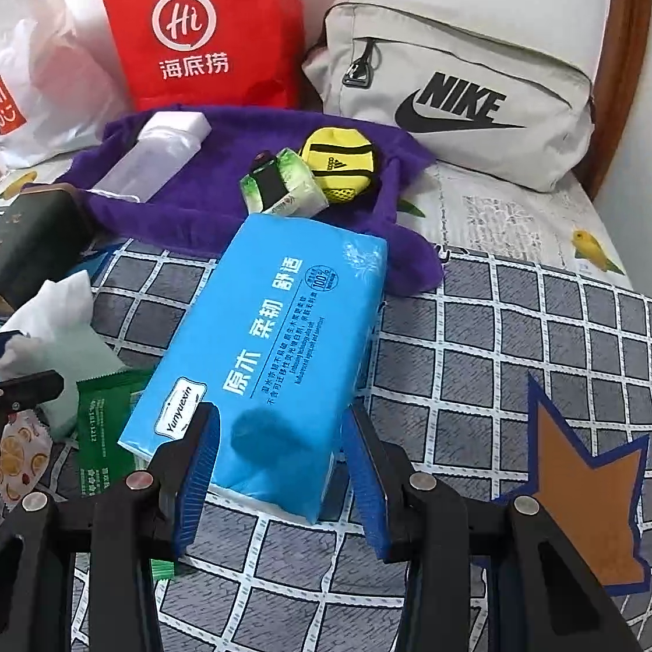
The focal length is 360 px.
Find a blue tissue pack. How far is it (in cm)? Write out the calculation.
Position in the image: (273, 332)
Edges: (182, 319), (358, 385)
Size in pixels = √((358 - 182)² + (385 - 319)²) = 188 px
Real size ≈ 8.9 cm
Depth = focal length × real size / size in pixels = 360 × 8.9 / 188 = 17.0 cm
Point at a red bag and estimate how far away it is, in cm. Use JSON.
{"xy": [203, 23], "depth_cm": 29.7}
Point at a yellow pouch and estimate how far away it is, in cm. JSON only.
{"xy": [341, 164], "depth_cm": 29.8}
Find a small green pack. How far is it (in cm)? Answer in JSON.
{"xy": [282, 190], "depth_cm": 25.9}
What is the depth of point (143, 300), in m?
0.250
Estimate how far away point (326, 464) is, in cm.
13.1
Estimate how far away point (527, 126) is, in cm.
27.2
